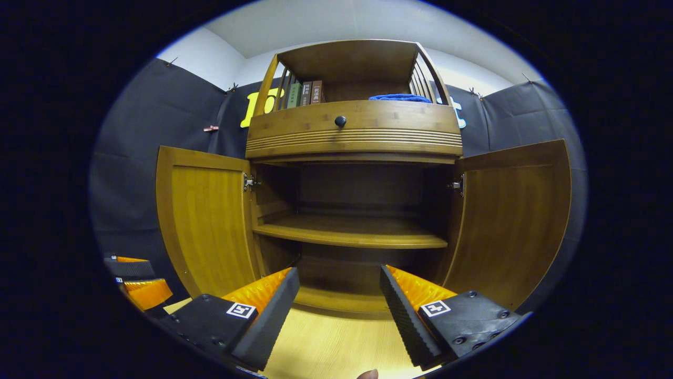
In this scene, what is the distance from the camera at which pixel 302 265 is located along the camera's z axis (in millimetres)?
727

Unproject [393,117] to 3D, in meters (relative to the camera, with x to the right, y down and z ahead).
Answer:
(0.119, -0.184, 0.313)

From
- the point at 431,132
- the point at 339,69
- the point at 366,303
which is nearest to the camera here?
the point at 431,132

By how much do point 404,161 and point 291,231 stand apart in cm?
35.0

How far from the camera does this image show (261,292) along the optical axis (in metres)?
0.092

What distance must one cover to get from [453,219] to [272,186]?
52.9cm

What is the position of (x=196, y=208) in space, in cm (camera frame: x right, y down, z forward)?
(-26.5, 3.2, 23.4)

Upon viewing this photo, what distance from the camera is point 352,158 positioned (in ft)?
1.135

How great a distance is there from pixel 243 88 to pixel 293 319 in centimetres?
142.8

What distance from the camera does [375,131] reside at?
0.321 meters

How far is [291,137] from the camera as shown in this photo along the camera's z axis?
354mm

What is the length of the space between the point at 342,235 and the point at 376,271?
1.322 ft

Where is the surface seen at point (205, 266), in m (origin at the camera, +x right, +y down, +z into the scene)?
(-0.272, 0.169, 0.237)

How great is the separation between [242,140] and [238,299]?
0.952 metres

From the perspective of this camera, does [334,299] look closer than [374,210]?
Yes

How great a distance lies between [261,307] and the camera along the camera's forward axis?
7.4 cm

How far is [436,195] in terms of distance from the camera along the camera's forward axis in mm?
457

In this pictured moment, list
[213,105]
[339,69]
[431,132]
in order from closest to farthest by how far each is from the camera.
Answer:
[431,132] → [339,69] → [213,105]

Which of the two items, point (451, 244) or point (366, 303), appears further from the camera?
point (366, 303)

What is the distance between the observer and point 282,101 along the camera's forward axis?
54.9 cm

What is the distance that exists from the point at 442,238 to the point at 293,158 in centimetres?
43.3

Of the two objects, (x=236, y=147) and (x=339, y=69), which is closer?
(x=339, y=69)

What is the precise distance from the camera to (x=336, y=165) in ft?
2.392
